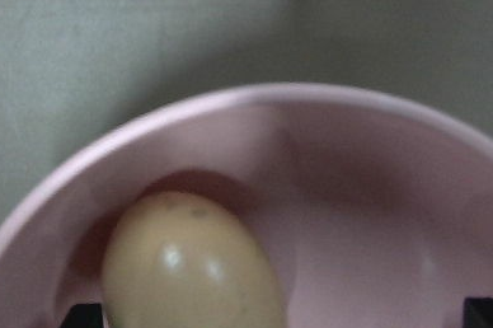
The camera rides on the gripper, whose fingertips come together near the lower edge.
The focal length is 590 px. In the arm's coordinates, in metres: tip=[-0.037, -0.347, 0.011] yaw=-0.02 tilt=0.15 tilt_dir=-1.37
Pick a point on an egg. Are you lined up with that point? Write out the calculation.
Egg: at (189, 312)
Going straight down, the gripper lands at: (277, 314)
Gap right in the image: about -0.022 m
Gap up in the image: about 0.017 m
Image right, in the arm's axes = (cos(yaw), sin(yaw)) = (cos(-0.02), sin(-0.02)) = (1.000, -0.020)
Image up, in the arm's axes = (-sin(yaw), cos(yaw)) = (0.020, 1.000)
Move = gap right * image right + gap up * image up = -0.022 * (1.000, -0.020) + 0.017 * (0.020, 1.000) = (-0.022, 0.017) m
Target = tip + move = (-0.037, -0.347) + (-0.022, 0.017) = (-0.059, -0.330) m
Length of the move = sqrt((-0.022)^2 + 0.017^2) = 0.028 m
Lined up (within 0.02 m)? 0.028 >= 0.02, so no
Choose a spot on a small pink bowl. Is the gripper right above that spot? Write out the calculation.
Small pink bowl: at (394, 216)
Going straight down, the gripper lands at: (277, 314)
Gap right in the image: about 0.031 m
Gap up in the image: about 0.027 m
Image right, in the arm's axes = (cos(yaw), sin(yaw)) = (cos(-0.02), sin(-0.02)) = (1.000, -0.020)
Image up, in the arm's axes = (-sin(yaw), cos(yaw)) = (0.020, 1.000)
Move = gap right * image right + gap up * image up = 0.031 * (1.000, -0.020) + 0.027 * (0.020, 1.000) = (0.032, 0.026) m
Target = tip + move = (-0.037, -0.347) + (0.032, 0.026) = (-0.005, -0.321) m
Length of the move = sqrt(0.032^2 + 0.026^2) = 0.041 m
Lined up (within 0.02 m)? 0.041 >= 0.02, so no
